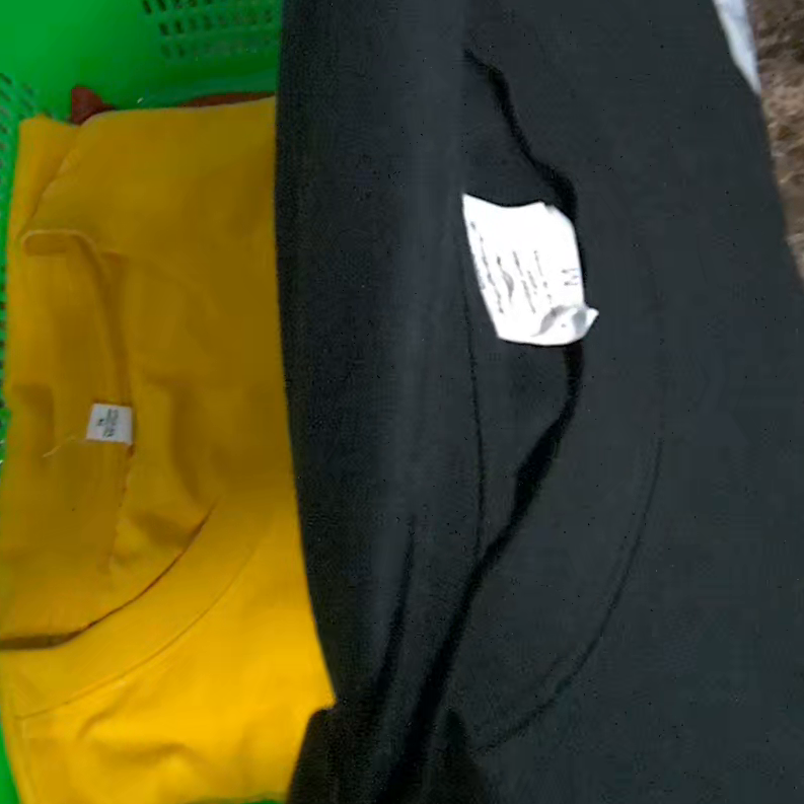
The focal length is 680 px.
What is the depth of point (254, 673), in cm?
24.4
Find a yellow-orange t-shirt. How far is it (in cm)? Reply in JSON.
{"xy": [157, 662], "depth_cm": 24.1}
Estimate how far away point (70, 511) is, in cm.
25.6
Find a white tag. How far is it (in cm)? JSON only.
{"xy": [522, 243], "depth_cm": 14.9}
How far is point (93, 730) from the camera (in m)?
0.233
